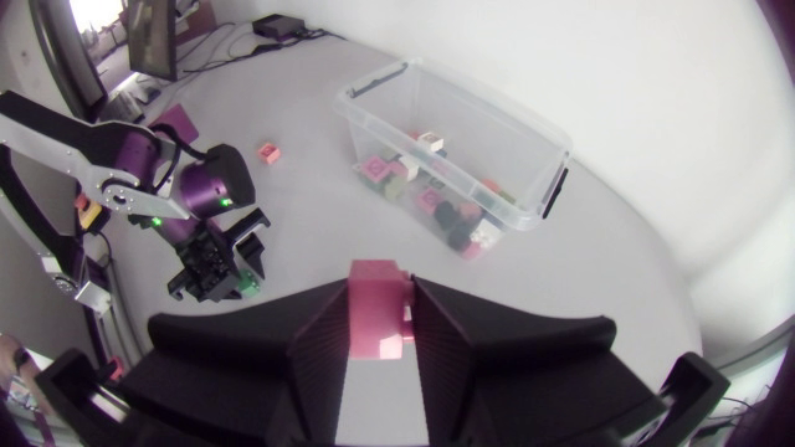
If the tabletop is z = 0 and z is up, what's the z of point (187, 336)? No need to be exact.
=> 13in
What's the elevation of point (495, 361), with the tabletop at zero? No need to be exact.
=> 13in
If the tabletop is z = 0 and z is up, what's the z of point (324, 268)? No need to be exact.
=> 0in
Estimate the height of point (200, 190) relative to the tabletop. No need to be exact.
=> 8in
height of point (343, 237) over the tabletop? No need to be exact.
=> 0in
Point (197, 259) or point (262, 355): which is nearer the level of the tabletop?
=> point (197, 259)
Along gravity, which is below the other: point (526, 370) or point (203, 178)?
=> point (203, 178)
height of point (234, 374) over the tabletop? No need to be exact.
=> 13in
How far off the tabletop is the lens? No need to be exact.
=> 15in
